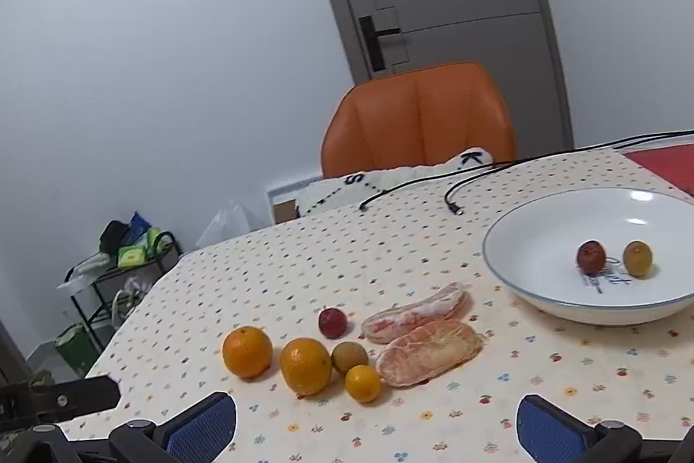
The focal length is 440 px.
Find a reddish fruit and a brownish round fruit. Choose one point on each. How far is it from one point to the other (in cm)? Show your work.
Reddish fruit: pixel (590, 256), depth ≈ 31.9 cm
Brownish round fruit: pixel (350, 357), depth ≈ 30.4 cm
Gap across the image ≈ 20.1 cm
Depth gap = 31.9 − 30.4 = 1.5 cm
Distance = √(gap across the image² + depth gap²) = √(20.1² + 1.5²) = 20.2 cm
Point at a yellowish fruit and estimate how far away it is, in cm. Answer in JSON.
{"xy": [638, 259], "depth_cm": 30.0}
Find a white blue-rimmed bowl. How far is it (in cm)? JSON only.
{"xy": [537, 231], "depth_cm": 38.5}
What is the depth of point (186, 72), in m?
1.60
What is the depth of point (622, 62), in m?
1.13
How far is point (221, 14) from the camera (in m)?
1.49
